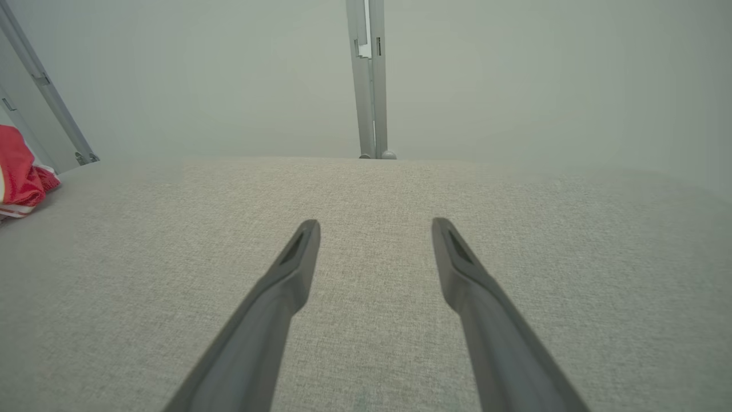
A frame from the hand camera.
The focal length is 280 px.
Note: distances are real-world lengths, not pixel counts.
distance between the spot at (x=258, y=131) and the spot at (x=197, y=76) = 18 cm
the spot at (x=265, y=105) depth from viewpoint = 66 cm
the spot at (x=478, y=325) range from camera = 7 cm
camera distance difference the spot at (x=258, y=131) vs the spot at (x=661, y=373) = 55 cm
the spot at (x=167, y=44) camera depth = 62 cm
distance from the spot at (x=478, y=325) to the spot at (x=167, y=44) = 83 cm
